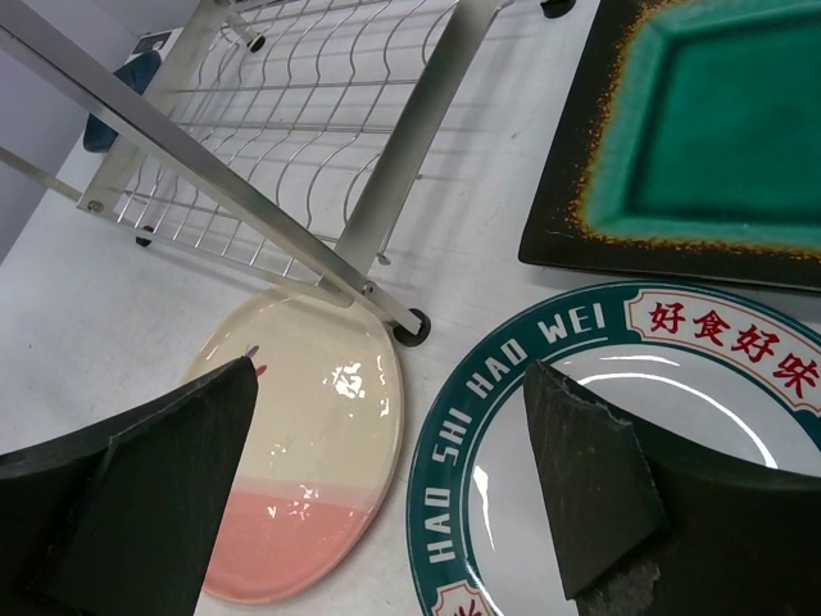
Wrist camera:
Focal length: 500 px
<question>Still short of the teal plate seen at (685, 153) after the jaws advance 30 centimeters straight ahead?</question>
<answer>No.</answer>
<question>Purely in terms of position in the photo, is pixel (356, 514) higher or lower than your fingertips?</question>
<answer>Lower.</answer>
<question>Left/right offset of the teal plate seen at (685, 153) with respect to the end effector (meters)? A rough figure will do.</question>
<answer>0.15 meters right.</answer>
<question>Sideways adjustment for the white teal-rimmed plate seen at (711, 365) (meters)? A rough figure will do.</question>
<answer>0.14 meters right.</answer>
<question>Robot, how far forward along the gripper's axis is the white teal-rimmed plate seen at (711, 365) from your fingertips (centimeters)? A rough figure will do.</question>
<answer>4 centimeters.</answer>
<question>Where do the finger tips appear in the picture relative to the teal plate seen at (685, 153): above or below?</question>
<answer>Below.</answer>
